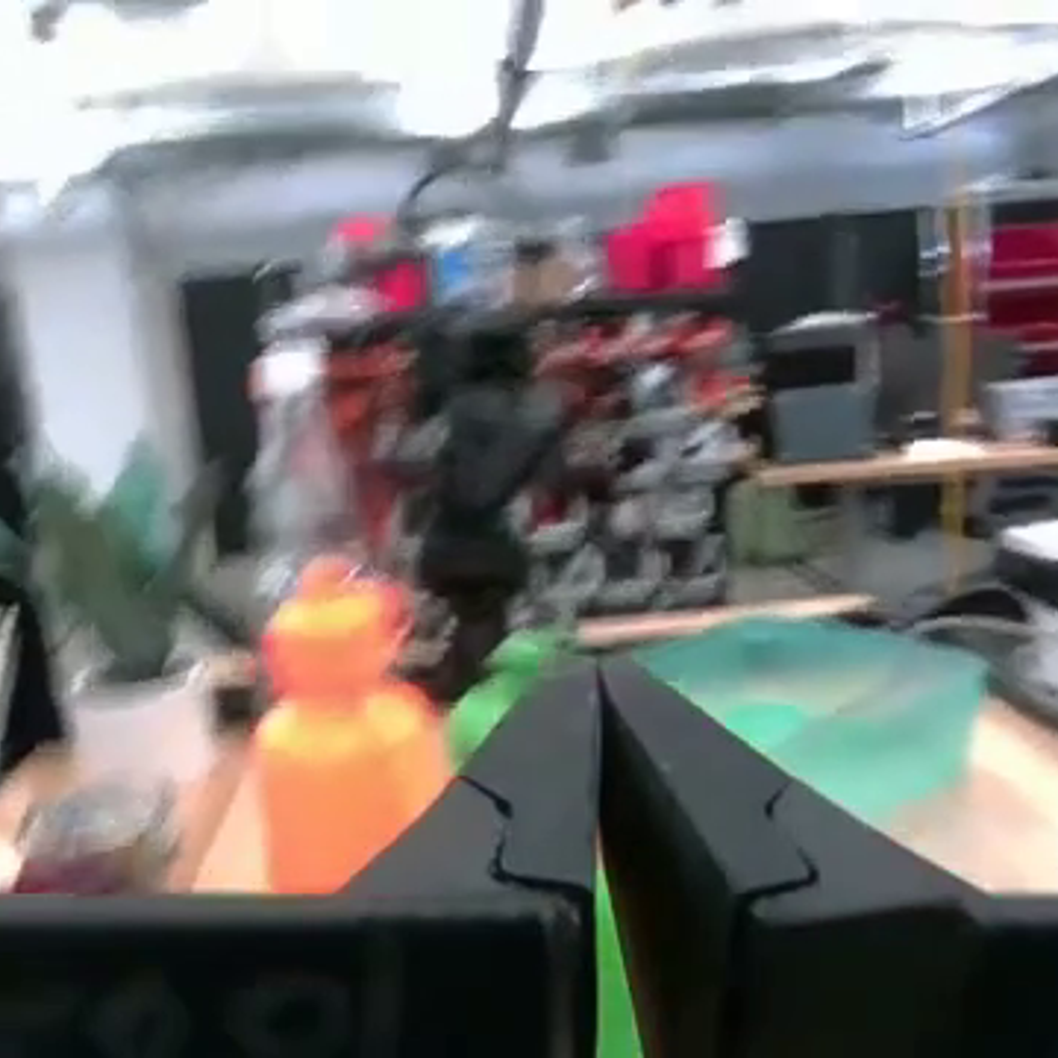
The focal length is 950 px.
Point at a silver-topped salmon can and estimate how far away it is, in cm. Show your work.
Pixel: (101, 833)
Endpoints: (20, 835), (176, 841)
Apparent span = √((176 − 20)² + (841 − 835)²) = 156 px
True span ≈ 8.4 cm
Distance from the camera = focal length × true span ÷ apparent span = 950 × 8.4 ÷ 156 = 51.2 cm
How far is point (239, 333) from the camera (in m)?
3.829
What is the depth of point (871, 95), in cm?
403.5
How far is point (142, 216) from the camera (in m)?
3.873
